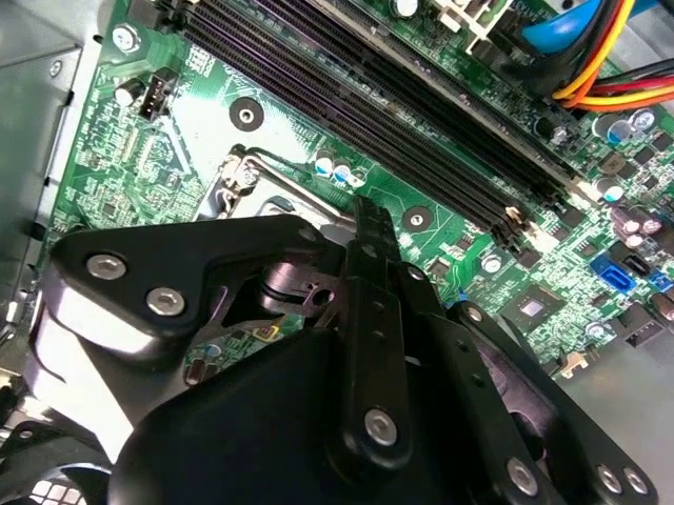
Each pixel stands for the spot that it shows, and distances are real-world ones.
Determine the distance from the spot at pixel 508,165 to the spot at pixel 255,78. 92 millimeters
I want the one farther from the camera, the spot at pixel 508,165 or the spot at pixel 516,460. the spot at pixel 508,165
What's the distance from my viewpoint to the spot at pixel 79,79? 148 millimeters
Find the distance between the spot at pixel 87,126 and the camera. 148 millimeters
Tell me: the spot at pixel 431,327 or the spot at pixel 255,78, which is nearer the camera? the spot at pixel 431,327
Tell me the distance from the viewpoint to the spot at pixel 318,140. 150 millimeters
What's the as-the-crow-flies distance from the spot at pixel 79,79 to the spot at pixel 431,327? 148 millimeters
